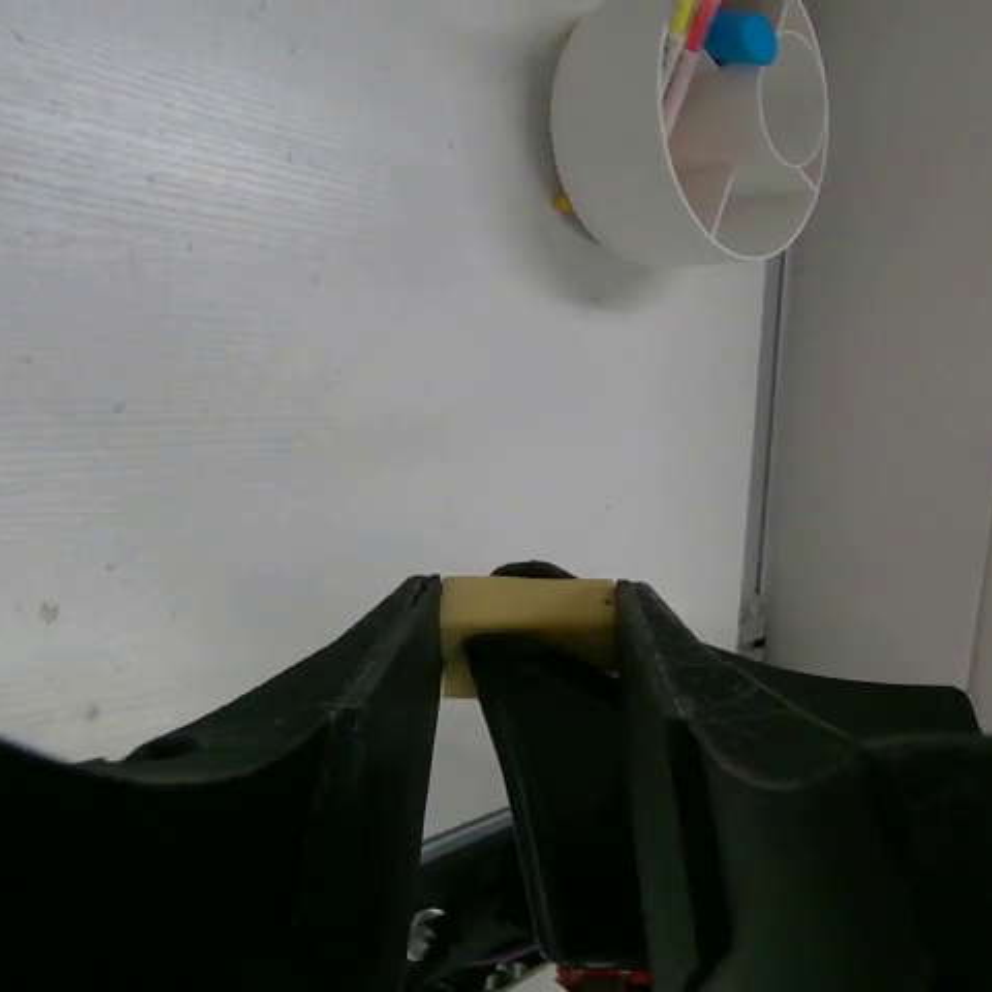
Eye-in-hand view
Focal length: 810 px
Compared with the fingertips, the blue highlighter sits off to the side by eighty-nine millimetres right.
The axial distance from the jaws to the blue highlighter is three hundred ten millimetres.
